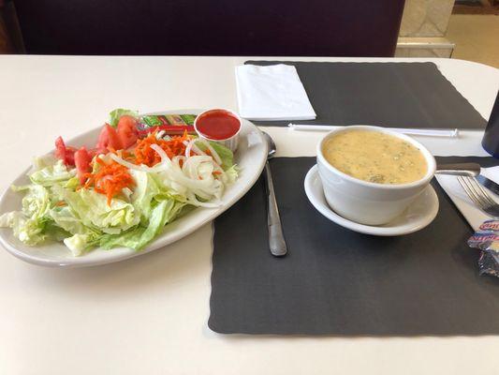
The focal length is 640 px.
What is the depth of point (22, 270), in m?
0.641
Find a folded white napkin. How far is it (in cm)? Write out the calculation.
Location: (271, 94)
Opposite edges: (236, 81), (313, 108)
Span in pixels = sqrt((313 - 236)^2 + (108 - 81)^2) = 82 px
Physical span ≈ 11.8 cm
Distance = focal length * physical span / span in pixels = 640 * 11.8 / 82 = 92.1 cm
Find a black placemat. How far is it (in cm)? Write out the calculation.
Location: (382, 95)
Opposite edges: (245, 63), (485, 121)
Span in pixels = sqrt((485 - 245)^2 + (121 - 63)^2) = 247 px
Physical span ≈ 36.5 cm
Distance = focal length * physical span / span in pixels = 640 * 36.5 / 247 = 94.6 cm
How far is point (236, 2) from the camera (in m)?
1.292
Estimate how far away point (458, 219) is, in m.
0.698
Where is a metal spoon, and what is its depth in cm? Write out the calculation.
Location: (272, 208)
Opposite edges: (264, 131), (277, 256)
Span in pixels = sqrt((277 - 264)^2 + (256 - 131)^2) = 126 px
Physical span ≈ 13.1 cm
Distance = focal length * physical span / span in pixels = 640 * 13.1 / 126 = 66.5 cm
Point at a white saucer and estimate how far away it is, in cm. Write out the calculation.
Location: (392, 228)
Opposite edges: (308, 198), (432, 219)
Span in pixels = sqrt((432 - 308)^2 + (219 - 198)^2) = 126 px
Physical span ≈ 13.2 cm
Distance = focal length * physical span / span in pixels = 640 * 13.2 / 126 = 67.0 cm
